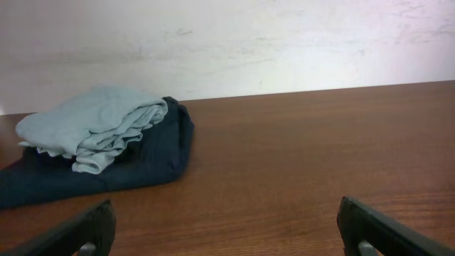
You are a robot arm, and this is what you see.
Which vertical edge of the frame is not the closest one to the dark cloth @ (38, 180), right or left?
right
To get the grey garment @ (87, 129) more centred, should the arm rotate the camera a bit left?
yes
